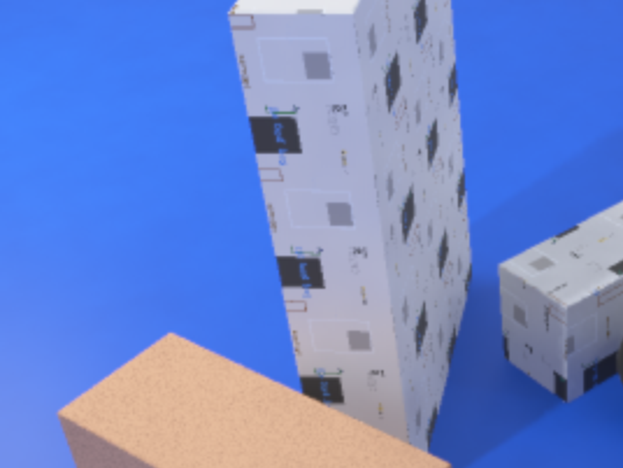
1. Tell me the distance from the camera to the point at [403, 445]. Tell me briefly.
Its depth is about 57.2 centimetres.
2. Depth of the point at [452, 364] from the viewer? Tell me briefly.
That's 75.6 centimetres.
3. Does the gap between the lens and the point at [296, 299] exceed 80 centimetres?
No
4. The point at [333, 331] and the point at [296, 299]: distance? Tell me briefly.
Best guess: 2.5 centimetres.
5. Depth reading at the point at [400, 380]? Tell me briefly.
61.4 centimetres or so.
